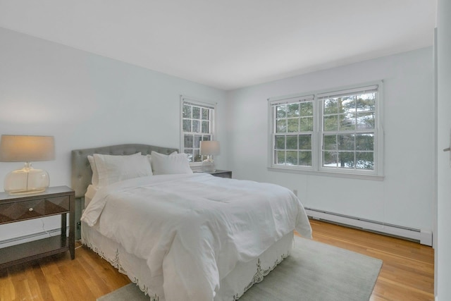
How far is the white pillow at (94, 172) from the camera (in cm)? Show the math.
Edges: (91, 155), (95, 186)
Physical size ~ 39.3 cm
Size in the image = sqrt((95 - 91)**2 + (186 - 155)**2) = 31 px
Focal length ~ 230 px
Depth = focal length * physical size / size in the image = 230 * 39.3 / 31 = 291.6 cm
